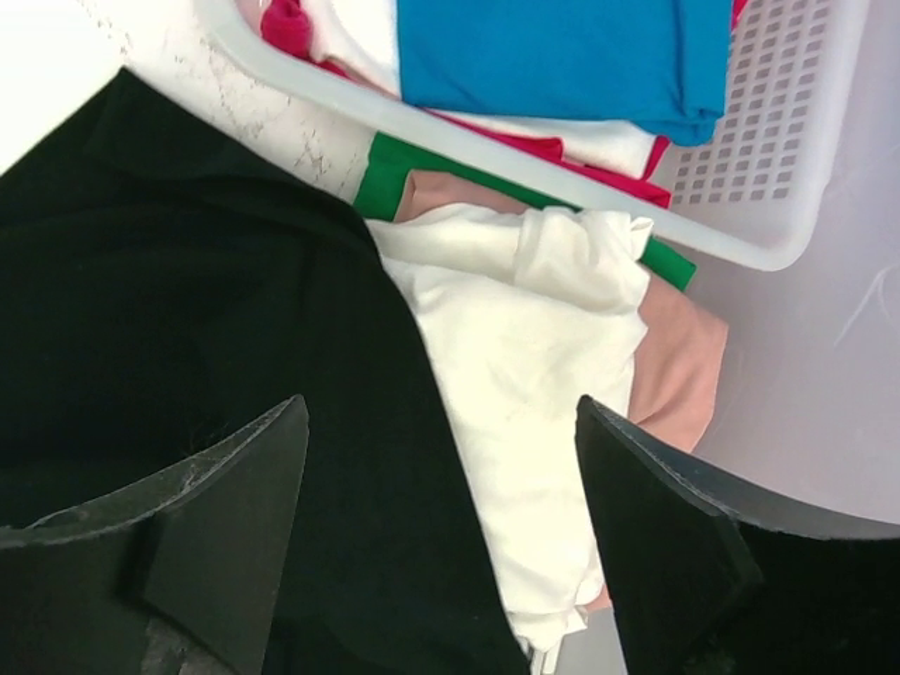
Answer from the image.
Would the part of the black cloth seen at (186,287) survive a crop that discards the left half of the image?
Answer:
No
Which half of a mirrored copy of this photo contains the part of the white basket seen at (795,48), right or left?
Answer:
Left
